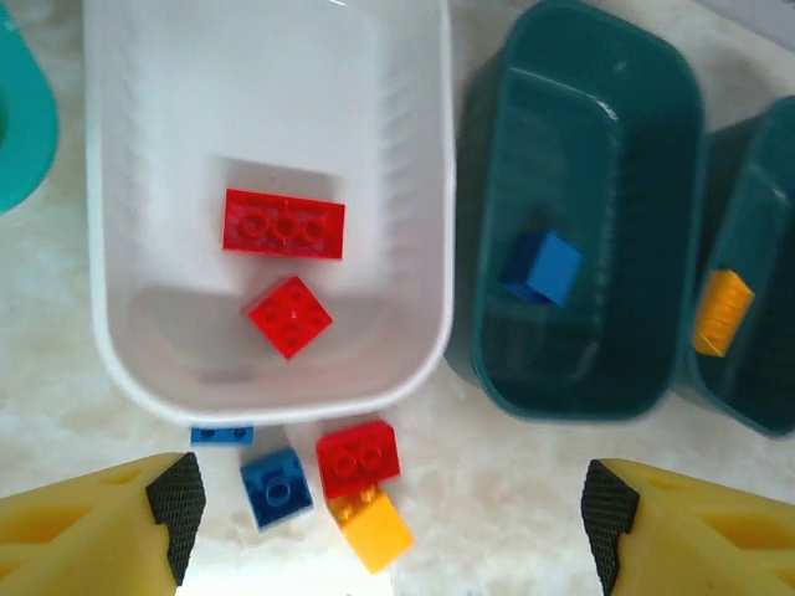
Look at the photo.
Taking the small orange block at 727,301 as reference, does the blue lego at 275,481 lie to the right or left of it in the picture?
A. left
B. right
A
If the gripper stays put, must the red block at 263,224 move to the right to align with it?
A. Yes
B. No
A
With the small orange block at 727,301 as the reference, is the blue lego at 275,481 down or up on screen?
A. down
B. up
A
